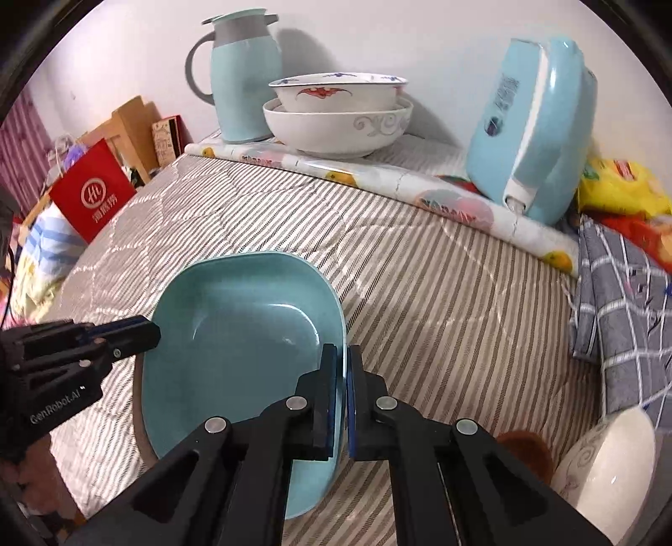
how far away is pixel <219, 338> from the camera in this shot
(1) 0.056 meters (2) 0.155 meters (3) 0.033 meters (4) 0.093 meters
(2) 0.155 meters
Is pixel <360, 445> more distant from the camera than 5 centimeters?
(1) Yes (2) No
(1) Yes
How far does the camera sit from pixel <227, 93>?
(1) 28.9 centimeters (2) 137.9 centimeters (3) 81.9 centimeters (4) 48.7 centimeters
(1) 28.9 centimeters
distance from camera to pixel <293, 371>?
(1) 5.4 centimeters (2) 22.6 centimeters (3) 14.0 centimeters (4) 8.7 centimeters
(3) 14.0 centimeters
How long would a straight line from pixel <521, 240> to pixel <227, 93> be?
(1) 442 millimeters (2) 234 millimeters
(1) 442 millimeters
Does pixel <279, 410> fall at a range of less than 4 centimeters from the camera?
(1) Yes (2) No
(2) No
